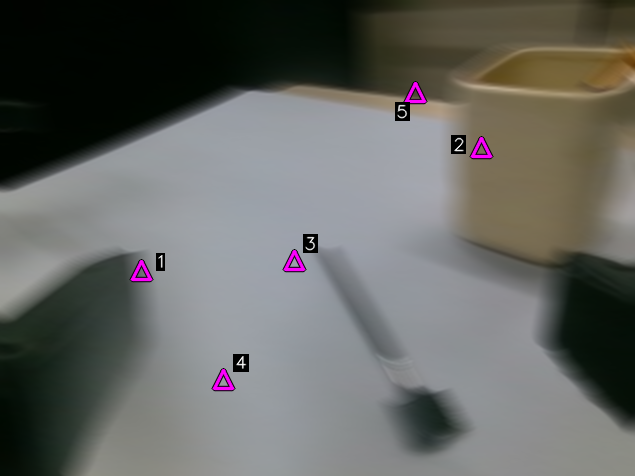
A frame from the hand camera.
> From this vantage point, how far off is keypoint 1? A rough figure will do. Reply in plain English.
The distance from the camera to keypoint 1 is 0.34 m.
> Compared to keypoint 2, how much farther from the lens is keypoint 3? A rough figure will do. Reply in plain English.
The camera's distance to keypoint 3 is greater than its distance to keypoint 2 by 0.07 m.
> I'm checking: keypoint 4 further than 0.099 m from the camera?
yes
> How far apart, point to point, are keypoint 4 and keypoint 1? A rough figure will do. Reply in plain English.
As the crow flies, keypoint 4 to keypoint 1 is 0.14 m.
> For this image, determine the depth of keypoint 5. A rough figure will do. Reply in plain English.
The distance from the camera to keypoint 5 is 1.71 m.
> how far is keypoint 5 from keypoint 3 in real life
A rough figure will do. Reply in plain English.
Going straight from keypoint 3 to keypoint 5 covers 1.56 m.
